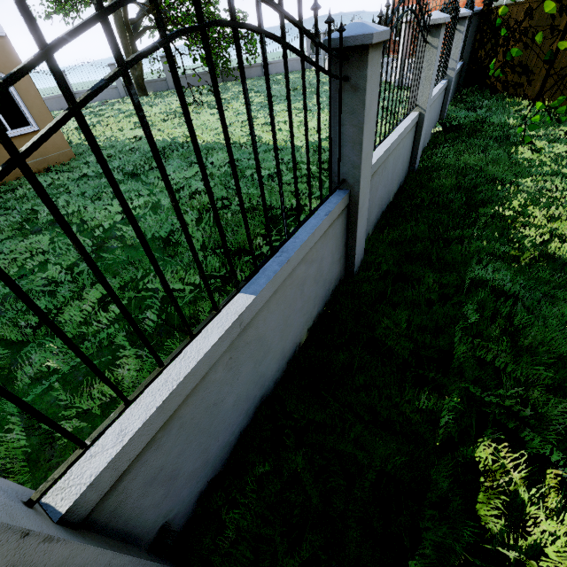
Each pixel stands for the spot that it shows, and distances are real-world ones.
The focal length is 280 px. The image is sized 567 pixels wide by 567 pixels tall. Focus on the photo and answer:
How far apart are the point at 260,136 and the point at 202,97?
11.5m

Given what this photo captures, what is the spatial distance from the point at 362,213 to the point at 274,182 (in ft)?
9.39

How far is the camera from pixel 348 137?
2832 millimetres

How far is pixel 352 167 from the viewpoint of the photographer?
9.84 ft

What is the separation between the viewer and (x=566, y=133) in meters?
6.91

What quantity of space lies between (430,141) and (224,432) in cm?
856

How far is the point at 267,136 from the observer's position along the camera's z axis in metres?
9.03

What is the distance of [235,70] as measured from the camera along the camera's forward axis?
22.6 meters

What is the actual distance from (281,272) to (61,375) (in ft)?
9.43

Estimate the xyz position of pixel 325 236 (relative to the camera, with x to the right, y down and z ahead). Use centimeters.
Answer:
(43, -49, 293)

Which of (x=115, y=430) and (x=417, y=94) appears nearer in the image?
(x=115, y=430)

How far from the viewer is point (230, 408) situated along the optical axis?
7.11 feet

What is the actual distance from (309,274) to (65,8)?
30421mm

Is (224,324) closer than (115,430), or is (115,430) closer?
(115,430)

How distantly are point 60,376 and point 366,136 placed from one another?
12.8 ft

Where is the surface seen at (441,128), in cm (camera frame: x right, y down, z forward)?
(431, -422, 773)

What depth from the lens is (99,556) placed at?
1.25 meters

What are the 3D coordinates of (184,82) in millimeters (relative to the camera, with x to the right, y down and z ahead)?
(-7878, -16003, 22609)

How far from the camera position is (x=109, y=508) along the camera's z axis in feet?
4.56

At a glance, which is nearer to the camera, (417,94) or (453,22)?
(417,94)

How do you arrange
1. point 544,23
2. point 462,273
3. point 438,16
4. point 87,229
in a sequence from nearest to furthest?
point 462,273 → point 438,16 → point 87,229 → point 544,23

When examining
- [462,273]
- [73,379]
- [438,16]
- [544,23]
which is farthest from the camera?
[544,23]

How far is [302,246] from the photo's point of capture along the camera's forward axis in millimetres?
2469
